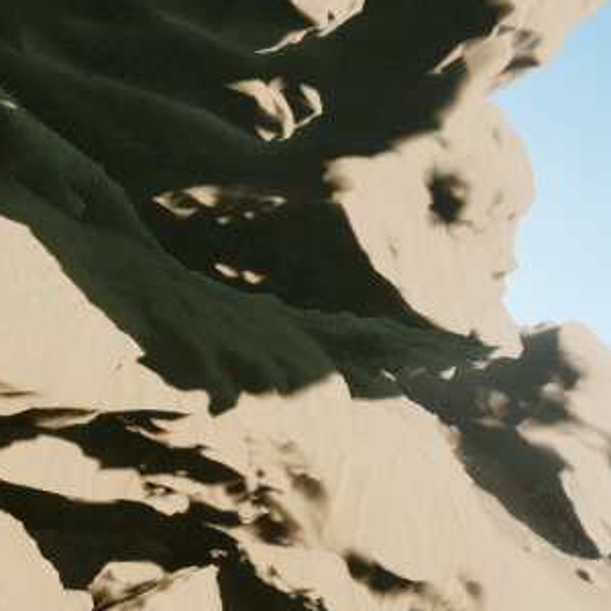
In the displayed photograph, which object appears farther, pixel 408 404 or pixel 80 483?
pixel 408 404

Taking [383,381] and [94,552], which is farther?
[383,381]

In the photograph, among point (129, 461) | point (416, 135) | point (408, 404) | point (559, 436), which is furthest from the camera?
point (559, 436)

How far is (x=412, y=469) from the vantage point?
93.5ft

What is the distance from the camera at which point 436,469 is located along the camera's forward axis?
29.8 m

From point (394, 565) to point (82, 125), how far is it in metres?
18.0

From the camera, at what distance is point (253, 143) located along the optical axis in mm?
22693

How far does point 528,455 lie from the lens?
70.0 metres

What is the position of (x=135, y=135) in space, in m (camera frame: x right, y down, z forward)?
(-5.46, -5.59, 21.23)

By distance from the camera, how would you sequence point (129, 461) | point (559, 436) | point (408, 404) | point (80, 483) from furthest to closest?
point (559, 436) > point (408, 404) > point (129, 461) > point (80, 483)

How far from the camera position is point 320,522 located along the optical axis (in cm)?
2181

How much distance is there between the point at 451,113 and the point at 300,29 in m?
8.90

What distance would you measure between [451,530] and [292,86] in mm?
18090

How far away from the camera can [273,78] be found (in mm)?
17461

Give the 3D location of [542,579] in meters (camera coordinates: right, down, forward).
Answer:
(18.97, 21.53, 52.06)

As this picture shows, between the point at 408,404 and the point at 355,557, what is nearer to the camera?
the point at 355,557

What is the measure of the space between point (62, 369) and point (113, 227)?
13.3 meters

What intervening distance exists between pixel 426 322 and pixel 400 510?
6.96 metres

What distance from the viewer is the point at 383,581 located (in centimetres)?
2263

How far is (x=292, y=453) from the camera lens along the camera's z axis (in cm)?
2139

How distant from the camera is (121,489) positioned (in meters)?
17.7

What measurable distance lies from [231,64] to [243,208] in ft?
15.4

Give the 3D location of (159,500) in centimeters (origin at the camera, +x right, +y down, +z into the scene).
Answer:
(-403, 542, 1895)
